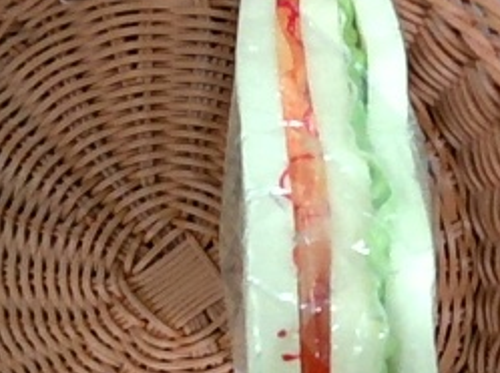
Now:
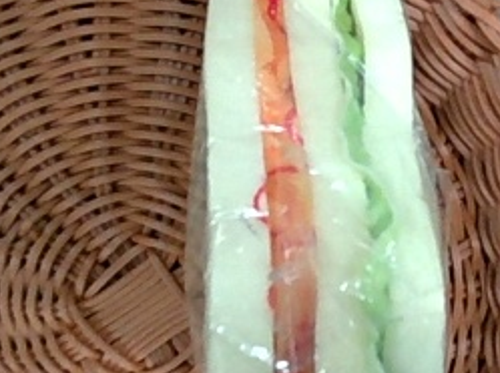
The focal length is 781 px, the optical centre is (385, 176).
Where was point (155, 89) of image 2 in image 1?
[191, 94]
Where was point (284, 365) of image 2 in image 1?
[306, 308]
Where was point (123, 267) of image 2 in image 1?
[165, 247]
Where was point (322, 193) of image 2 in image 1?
[334, 175]
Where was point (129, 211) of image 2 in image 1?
[169, 199]
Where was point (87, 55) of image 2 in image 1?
[133, 66]
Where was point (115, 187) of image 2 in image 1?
[157, 178]
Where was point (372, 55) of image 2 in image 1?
[374, 62]
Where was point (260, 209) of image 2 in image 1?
[284, 188]
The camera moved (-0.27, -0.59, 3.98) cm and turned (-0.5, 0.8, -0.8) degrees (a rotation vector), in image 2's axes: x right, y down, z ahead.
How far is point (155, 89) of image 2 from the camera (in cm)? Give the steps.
Same point in image 1: (191, 94)
Lens distortion: small
With the camera's turn undone = (191, 94) rotated by (0.5, -0.8, 0.8) degrees = (180, 84)
Parallax in x = 180 - 155 = 25 px
Pixels from centre = 180 - 385 = -205 px
Depth = (focal length * move right - pixels from centre * move ahead) / parallax = (781 * (-0.27) - (-205) * 3.98) / 25 = (-210.87 - (-815.9)) / 25 = 605.03 / 25 = 24.2 cm
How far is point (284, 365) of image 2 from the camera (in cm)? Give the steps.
Same point in image 1: (306, 308)
Lens distortion: small
With the camera's turn undone = (306, 308) rotated by (0.5, -0.8, 0.8) degrees = (293, 300)
Parallax in y = 300 - 365 = -65 px
Pixels from centre = 300 - 176 = 124 px
Depth = (focal length * move down - pixels from centre * move ahead) / parallax = (781 * (-0.59) - 124 * 3.98) / (-65) = (-460.79 - 493.52) / (-65) = -954.31 / (-65) = 14.7 cm
